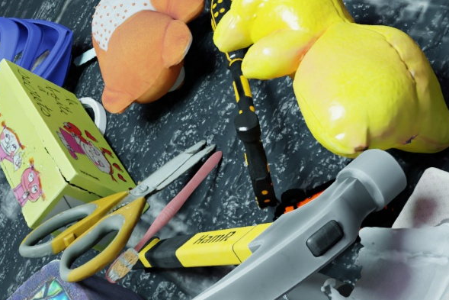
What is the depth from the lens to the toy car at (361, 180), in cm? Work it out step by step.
Edge pixels: (278, 242), (390, 154)
Real size across the line of sight: about 11.2 cm
Size in pixels = sqrt((390 - 278)^2 + (242 - 154)^2) = 142 px
Focal length: about 700 px
Distance from the camera = focal length * real size / size in pixels = 700 * 11.2 / 142 = 55.2 cm
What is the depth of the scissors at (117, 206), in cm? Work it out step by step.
Edge pixels: (19, 246), (215, 147)
Real size across the line of sight: about 21.3 cm
Size in pixels = sqrt((215 - 19)^2 + (246 - 147)^2) = 220 px
Distance from the camera = focal length * real size / size in pixels = 700 * 21.3 / 220 = 67.8 cm
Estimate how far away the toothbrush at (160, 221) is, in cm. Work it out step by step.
Edge pixels: (222, 156), (108, 281)
Real size across the line of sight: about 15.8 cm
Size in pixels = sqrt((222 - 108)^2 + (281 - 156)^2) = 169 px
Distance from the camera = focal length * real size / size in pixels = 700 * 15.8 / 169 = 65.4 cm
